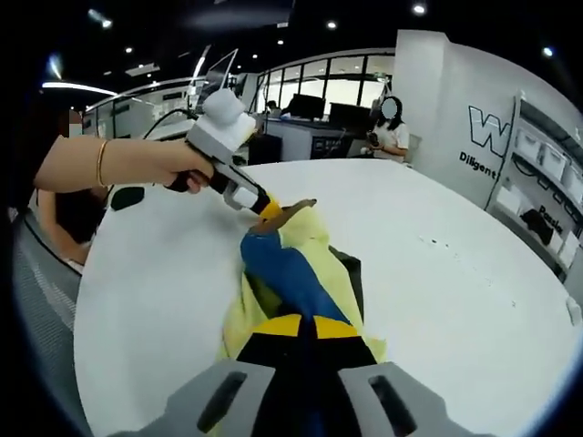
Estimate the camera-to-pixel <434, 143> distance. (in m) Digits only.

1.807

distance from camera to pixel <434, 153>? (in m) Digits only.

1.854

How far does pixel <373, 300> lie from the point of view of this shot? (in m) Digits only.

0.187

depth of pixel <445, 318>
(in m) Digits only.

0.167

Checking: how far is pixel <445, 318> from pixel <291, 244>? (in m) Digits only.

0.214

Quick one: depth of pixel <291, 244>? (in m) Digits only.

0.210

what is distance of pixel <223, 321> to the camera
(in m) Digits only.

0.155

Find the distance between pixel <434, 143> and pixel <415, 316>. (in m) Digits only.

2.528

